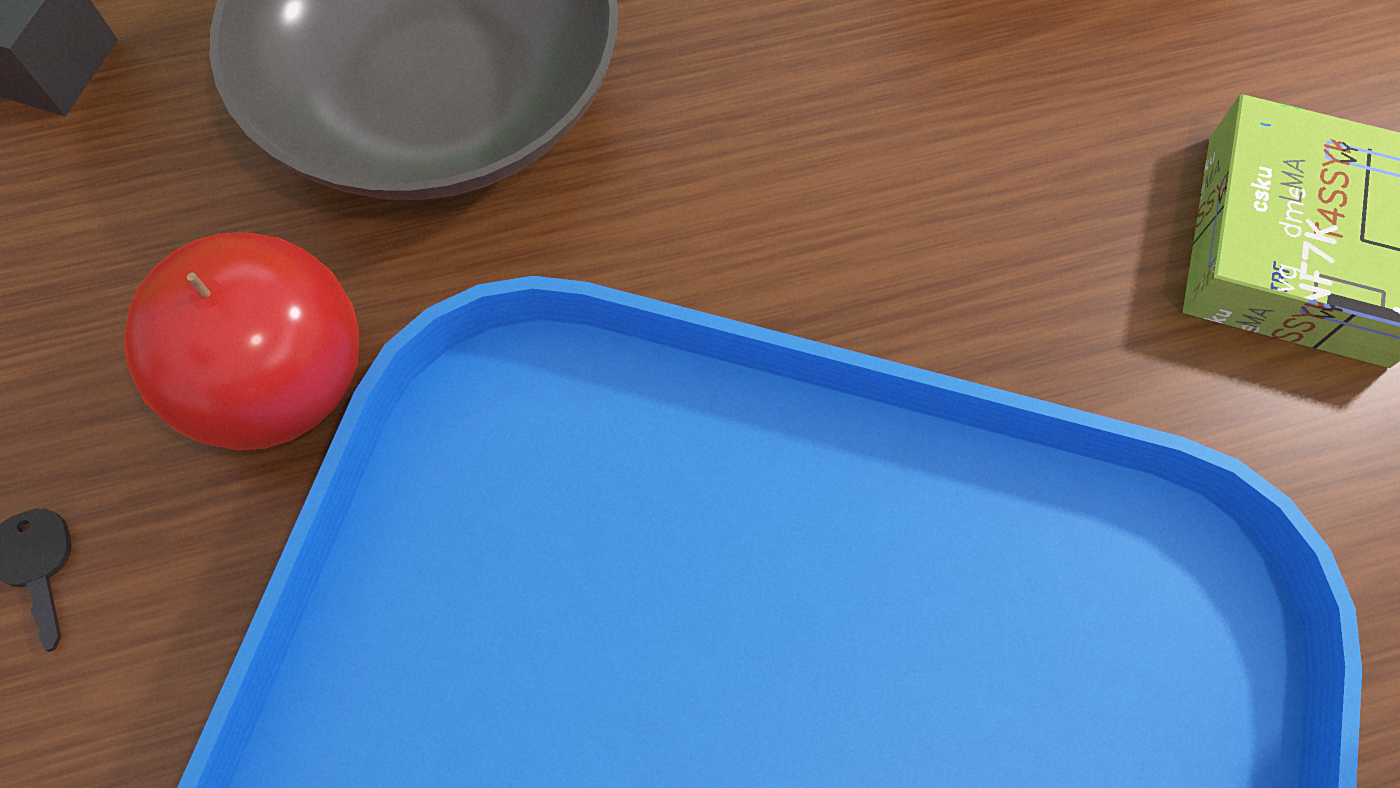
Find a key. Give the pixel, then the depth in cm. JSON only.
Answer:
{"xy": [36, 563], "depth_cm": 34.6}

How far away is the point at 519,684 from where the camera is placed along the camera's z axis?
1.093 ft

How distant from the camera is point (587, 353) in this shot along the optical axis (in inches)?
14.82

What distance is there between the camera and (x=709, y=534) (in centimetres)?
35.2

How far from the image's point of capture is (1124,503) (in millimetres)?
357

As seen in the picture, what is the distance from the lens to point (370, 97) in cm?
41.6

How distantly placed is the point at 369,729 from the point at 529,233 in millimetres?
175

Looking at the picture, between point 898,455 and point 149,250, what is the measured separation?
10.68 inches

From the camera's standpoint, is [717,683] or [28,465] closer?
[717,683]

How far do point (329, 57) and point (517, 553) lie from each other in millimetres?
209

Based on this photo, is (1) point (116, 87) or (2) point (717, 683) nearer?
(2) point (717, 683)

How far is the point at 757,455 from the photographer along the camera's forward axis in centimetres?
36.3

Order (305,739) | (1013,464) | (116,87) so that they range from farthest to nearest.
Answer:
(116,87) → (1013,464) → (305,739)

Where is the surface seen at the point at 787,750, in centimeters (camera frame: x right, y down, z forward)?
(2.6, 10.5, 32.6)

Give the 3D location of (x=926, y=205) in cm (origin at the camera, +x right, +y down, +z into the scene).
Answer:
(8.2, -6.9, 40.4)

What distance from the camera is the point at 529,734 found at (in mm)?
328

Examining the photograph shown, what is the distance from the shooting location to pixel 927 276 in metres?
0.393

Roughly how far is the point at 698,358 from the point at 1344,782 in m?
0.224
